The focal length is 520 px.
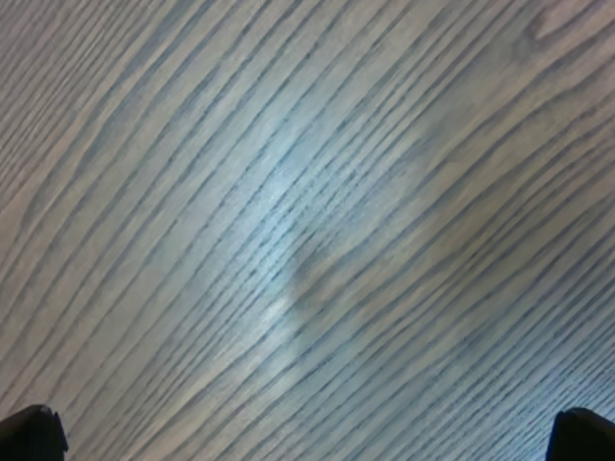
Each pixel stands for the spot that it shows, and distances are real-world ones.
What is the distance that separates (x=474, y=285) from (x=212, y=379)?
0.409ft

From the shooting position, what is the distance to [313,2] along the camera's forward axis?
0.221m

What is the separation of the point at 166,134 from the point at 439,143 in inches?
4.71

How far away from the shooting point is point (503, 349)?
0.219 m

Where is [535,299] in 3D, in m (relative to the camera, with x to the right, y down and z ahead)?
(0.095, 0.029, 0.216)

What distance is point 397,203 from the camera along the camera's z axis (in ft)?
0.727

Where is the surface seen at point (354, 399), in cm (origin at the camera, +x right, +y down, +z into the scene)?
(2.1, 7.5, 22.9)

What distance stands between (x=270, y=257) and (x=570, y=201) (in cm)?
12.7

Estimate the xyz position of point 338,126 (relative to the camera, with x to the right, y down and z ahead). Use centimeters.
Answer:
(1.3, -4.4, 22.3)

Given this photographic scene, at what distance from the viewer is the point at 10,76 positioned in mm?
244

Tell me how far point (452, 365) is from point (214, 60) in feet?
0.551

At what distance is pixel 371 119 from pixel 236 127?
5.9cm

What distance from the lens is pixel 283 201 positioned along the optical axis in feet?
0.750

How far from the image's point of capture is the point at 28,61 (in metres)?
0.243

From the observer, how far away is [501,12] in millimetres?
211

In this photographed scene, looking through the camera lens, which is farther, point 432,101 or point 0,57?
point 0,57

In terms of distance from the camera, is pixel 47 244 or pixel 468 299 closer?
pixel 468 299

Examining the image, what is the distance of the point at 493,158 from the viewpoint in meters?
0.215

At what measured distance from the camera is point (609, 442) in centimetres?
7.7

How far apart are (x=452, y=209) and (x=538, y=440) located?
0.105 m

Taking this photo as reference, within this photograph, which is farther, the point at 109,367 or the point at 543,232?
the point at 109,367
